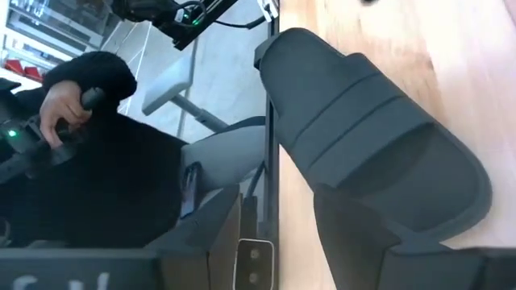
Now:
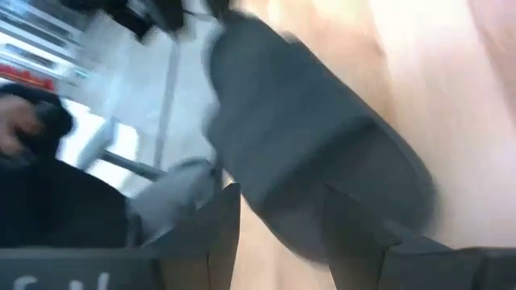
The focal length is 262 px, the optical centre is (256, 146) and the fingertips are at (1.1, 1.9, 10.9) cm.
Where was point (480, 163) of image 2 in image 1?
out of view
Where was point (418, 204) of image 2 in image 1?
[474, 197]
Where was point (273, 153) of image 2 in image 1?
[344, 150]
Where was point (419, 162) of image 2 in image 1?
[476, 160]
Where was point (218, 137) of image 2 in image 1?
[286, 134]
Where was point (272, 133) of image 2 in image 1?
[342, 134]
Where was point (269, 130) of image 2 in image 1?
[340, 131]
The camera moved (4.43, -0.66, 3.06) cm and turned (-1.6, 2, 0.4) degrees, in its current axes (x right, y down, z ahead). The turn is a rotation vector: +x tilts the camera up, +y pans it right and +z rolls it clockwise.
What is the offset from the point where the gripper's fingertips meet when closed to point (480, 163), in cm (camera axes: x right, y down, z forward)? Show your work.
Match in image 1: out of view, so can't triangulate
Estimated depth ≈ 12.1 cm
Right of the camera ≈ 10.5 cm
Down from the camera ≈ 0.8 cm
From the fingertips = (right, down, depth) - fingertips = (10.5, 0.8, 12.1) - (1.1, 1.9, 10.9) = (9.4, -1.1, 1.2) cm
If I closed now, would that point be between the fingertips? no
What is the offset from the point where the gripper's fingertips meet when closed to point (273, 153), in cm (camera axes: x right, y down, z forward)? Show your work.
Match in image 1: (344, 150)
Lens distortion: small
With the camera's turn undone = (344, 150) rotated by (1.6, -2, -0.4) degrees = (334, 142)
Disparity in x = 334 - 273 = 61 px
Pixels from centre = 334 - 256 = 78 px
Depth = (focal length * move right - pixels from centre * move ahead) / disparity = (262 * 4.43 - 78 * 3.06) / 61 = (1160.66 - 238.68) / 61 = 921.98 / 61 = 15.1 cm
Right of the camera = (x - centre x) * depth / focal length = (273 - 256) * 15.1 / 262 = 1.0 cm
Down from the camera = (y - centre y) * depth / focal length = (153 - 146) * 15.1 / 262 = 0.4 cm
From the fingertips = (right, down, depth) - fingertips = (1.0, 0.4, 15.1) - (1.1, 1.9, 10.9) = (-0.1, -1.5, 4.2) cm
If I closed now, would that point be between the fingertips? no
